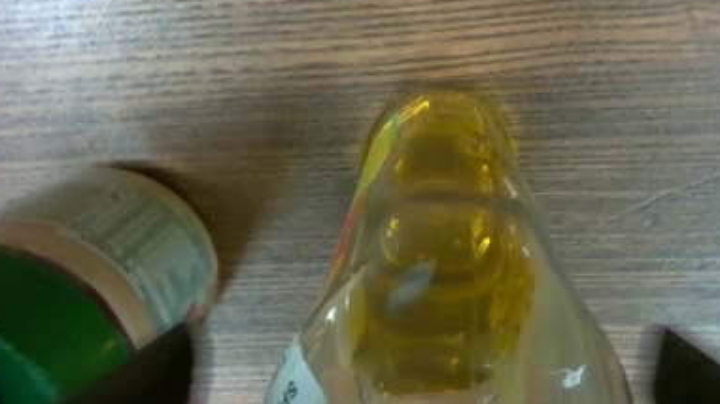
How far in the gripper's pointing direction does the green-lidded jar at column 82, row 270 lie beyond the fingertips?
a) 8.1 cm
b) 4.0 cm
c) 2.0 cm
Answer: b
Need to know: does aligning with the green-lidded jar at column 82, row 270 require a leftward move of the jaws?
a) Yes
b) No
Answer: a
